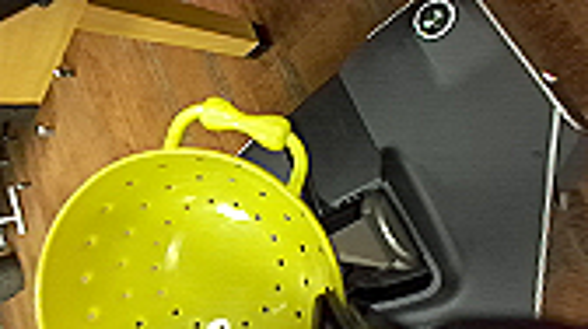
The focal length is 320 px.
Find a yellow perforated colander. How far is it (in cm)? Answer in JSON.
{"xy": [187, 246], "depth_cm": 14.9}
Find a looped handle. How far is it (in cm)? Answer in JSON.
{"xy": [211, 120], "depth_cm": 16.0}
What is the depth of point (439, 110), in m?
0.464
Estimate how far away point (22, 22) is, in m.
0.345
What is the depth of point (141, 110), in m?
1.571
